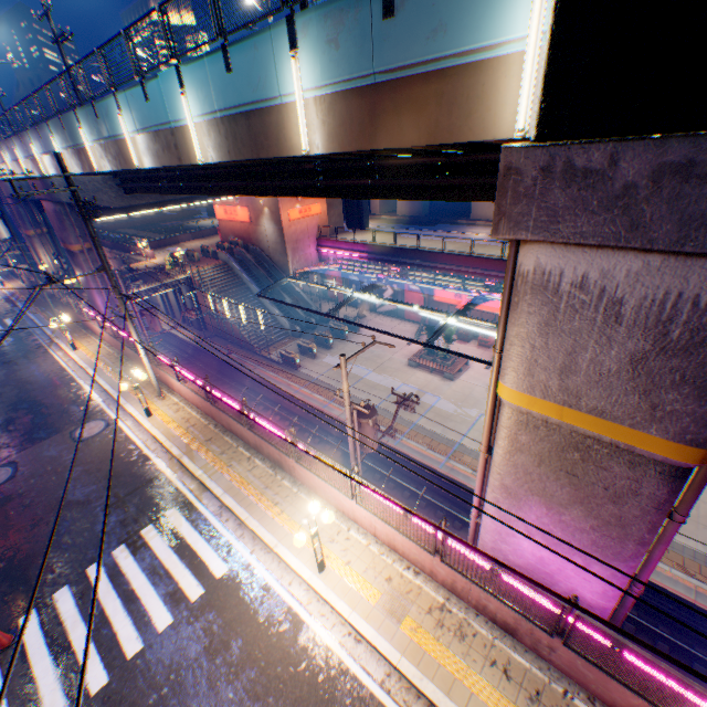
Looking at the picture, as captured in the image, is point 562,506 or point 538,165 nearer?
point 538,165

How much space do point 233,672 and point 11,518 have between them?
375 inches

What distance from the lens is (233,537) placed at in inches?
409

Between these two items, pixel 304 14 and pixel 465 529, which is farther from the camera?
pixel 465 529

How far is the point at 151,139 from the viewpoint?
513 inches

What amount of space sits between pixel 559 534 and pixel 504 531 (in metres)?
1.40

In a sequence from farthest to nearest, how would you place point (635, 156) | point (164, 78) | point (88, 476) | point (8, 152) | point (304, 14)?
point (8, 152)
point (88, 476)
point (164, 78)
point (304, 14)
point (635, 156)

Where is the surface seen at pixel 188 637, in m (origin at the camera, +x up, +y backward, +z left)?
(-6.65, -8.27, 3.86)

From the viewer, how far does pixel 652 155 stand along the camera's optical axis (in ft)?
13.9

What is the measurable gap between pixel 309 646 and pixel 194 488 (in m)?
6.33

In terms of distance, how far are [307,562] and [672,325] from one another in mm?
9319

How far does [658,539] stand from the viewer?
7176 mm

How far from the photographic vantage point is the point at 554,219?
16.9 ft

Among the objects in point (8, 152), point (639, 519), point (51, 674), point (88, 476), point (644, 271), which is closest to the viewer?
point (644, 271)

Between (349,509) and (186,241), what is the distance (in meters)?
48.0

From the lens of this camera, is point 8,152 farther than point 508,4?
Yes

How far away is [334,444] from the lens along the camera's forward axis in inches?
904

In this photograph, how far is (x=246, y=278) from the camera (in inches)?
1405

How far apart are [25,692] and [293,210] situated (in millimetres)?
35515

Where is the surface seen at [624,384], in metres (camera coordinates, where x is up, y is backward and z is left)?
(-0.50, -5.56, -4.26)

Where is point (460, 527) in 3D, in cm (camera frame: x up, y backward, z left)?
(-867, -1761, -531)

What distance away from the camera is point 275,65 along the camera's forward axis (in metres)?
8.10

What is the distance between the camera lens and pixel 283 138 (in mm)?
8922
